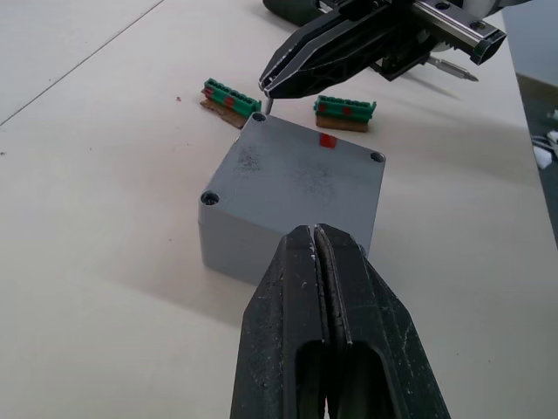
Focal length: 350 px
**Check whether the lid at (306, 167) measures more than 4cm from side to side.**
yes

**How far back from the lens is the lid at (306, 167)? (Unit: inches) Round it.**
6

